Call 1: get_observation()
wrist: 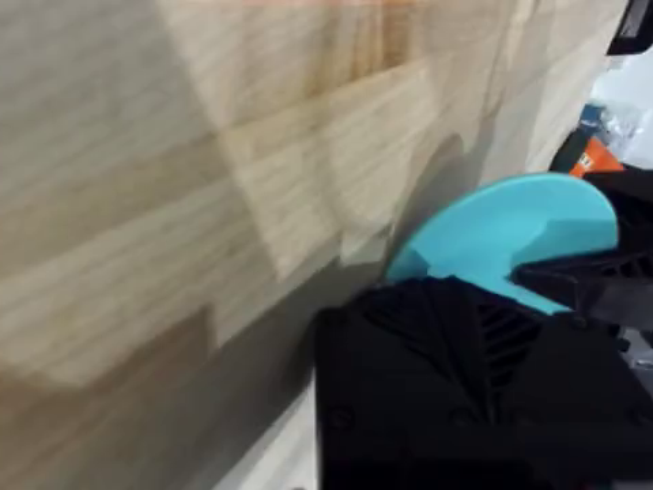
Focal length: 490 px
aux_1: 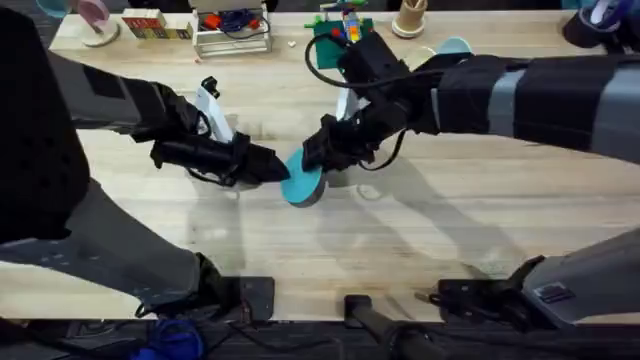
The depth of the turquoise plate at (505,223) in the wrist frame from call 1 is 21 centimeters.
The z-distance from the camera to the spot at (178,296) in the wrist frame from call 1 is 9 centimeters.
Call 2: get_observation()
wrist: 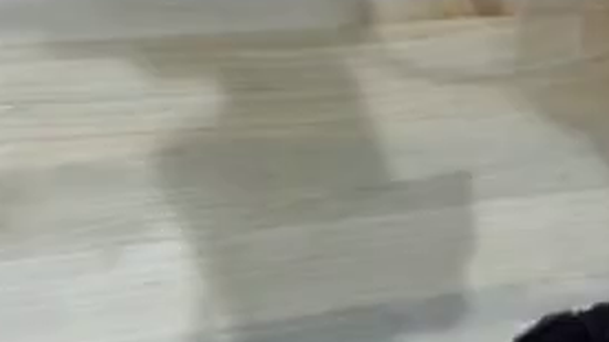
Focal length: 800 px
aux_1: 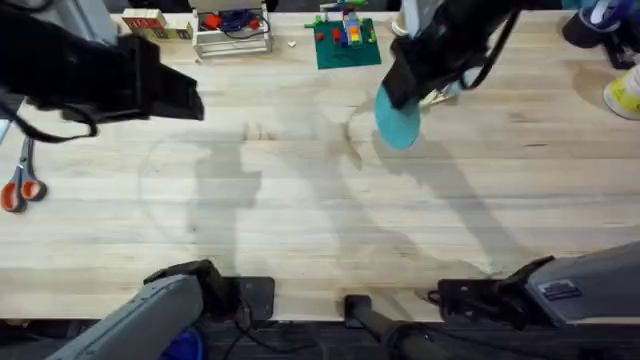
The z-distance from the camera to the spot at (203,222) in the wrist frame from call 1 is 9 centimeters.
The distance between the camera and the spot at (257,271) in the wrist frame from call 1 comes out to 11 centimeters.
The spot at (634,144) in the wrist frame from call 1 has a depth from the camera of 229 centimeters.
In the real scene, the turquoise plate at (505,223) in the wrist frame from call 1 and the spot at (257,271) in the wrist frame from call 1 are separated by 13 centimeters, point to point.
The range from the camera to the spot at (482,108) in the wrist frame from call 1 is 24 centimeters.
